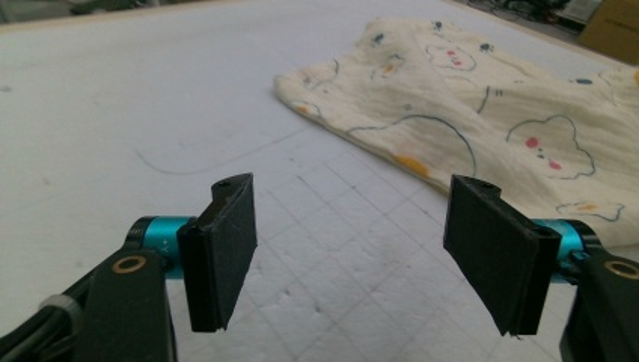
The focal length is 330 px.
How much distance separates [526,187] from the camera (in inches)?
7.44

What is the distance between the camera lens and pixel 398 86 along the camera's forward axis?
23.9 centimetres

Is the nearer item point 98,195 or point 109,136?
point 98,195

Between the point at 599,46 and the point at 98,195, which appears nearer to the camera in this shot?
the point at 98,195

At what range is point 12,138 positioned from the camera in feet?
0.591

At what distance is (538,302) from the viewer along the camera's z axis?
0.070 m

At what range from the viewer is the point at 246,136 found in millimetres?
204

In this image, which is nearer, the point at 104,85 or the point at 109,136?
the point at 109,136

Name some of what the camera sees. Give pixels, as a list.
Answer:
- cloth [483, 113]

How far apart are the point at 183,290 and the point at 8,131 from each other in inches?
6.26

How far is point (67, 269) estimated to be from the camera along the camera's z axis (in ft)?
0.432

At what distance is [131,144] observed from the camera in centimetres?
18.8

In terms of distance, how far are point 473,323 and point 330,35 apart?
0.293 meters

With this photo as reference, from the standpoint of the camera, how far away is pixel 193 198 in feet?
0.540

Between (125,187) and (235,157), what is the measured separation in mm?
58

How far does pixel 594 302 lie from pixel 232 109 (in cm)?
20.9

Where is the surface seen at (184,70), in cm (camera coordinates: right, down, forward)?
(-10.5, -8.6, 25.3)

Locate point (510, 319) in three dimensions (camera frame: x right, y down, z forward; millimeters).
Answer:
(43, 31, 73)
